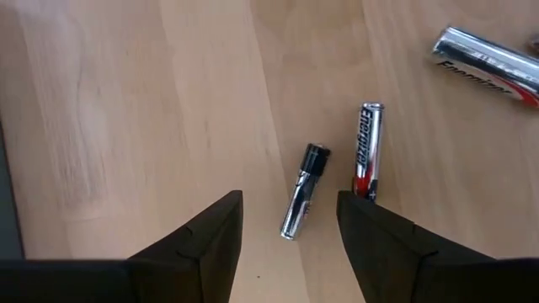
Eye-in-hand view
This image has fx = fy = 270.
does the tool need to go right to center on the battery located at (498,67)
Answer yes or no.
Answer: Yes
